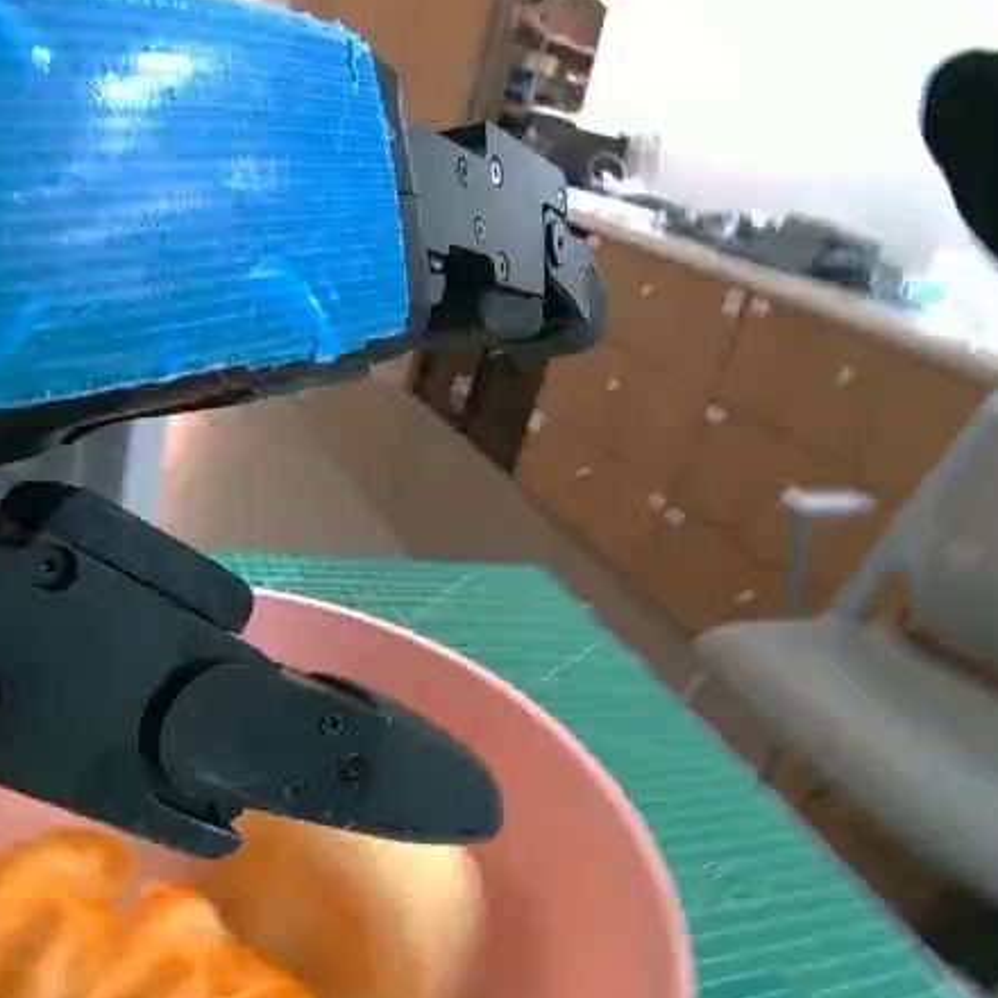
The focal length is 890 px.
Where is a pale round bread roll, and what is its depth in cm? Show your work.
Location: (375, 919)
Endpoints: (219, 908), (474, 952)
Apparent span = √((474 − 219)² + (952 − 908)²) = 259 px
Real span ≈ 6.5 cm
Distance from the camera = focal length × real span / apparent span = 890 × 6.5 / 259 = 22.3 cm
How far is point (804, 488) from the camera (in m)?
1.739
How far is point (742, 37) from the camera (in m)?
2.396
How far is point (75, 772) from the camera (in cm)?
8.2
